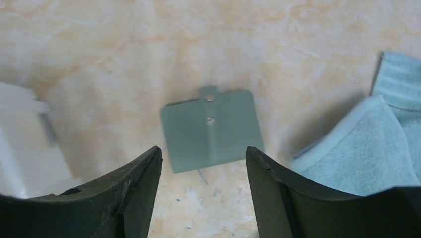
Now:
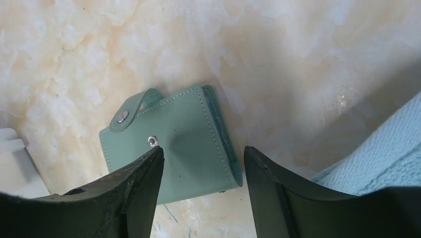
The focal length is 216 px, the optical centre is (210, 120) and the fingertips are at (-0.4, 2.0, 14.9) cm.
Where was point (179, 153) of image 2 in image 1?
[229, 130]
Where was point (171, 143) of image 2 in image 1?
[223, 124]
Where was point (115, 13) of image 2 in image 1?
[190, 29]
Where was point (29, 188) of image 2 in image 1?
[51, 152]
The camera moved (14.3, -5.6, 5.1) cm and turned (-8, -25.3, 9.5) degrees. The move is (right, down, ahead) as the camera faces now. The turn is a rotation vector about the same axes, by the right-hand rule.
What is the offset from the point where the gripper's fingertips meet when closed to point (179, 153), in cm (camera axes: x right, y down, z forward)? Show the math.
Match in image 1: (229, 130)
Lens distortion: small
Without the rotation = (229, 130) rotated by (8, 25.3, -9.5) degrees = (335, 86)
Disparity in x = 335 - 179 = 156 px
Pixels from centre = 335 - 210 = 125 px
Depth = (focal length * move right - pixels from centre * move ahead) / disparity = (216 * 14.3 - 125 * 5.1) / 156 = (3088.8 - 637.5) / 156 = 2451.3 / 156 = 15.7 cm
Right of the camera = (x - centre x) * depth / focal length = (179 - 210) * 15.7 / 216 = -2.3 cm
Down from the camera = (y - centre y) * depth / focal length = (153 - 120) * 15.7 / 216 = 2.4 cm
From the fingertips = (right, down, depth) - fingertips = (-2.3, 2.4, 15.7) - (-0.4, 2.0, 14.9) = (-1.9, 0.4, 0.8) cm
Would closing now pinch that exact spot? yes
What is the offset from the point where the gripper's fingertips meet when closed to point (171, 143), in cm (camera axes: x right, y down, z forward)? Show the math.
Match in image 1: (223, 124)
Lens distortion: small
Without the rotation = (223, 124) rotated by (8, 25.3, -9.5) degrees = (327, 80)
Disparity in x = 327 - 171 = 156 px
Pixels from centre = 327 - 210 = 117 px
Depth = (focal length * move right - pixels from centre * move ahead) / disparity = (216 * 14.3 - 117 * 5.1) / 156 = (3088.8 - 596.7) / 156 = 2492.1 / 156 = 16.0 cm
Right of the camera = (x - centre x) * depth / focal length = (171 - 210) * 16.0 / 216 = -2.9 cm
Down from the camera = (y - centre y) * depth / focal length = (143 - 120) * 16.0 / 216 = 1.7 cm
From the fingertips = (right, down, depth) - fingertips = (-2.9, 1.7, 16.0) - (-0.4, 2.0, 14.9) = (-2.5, -0.3, 1.1) cm
Would closing now pinch that exact spot? maybe
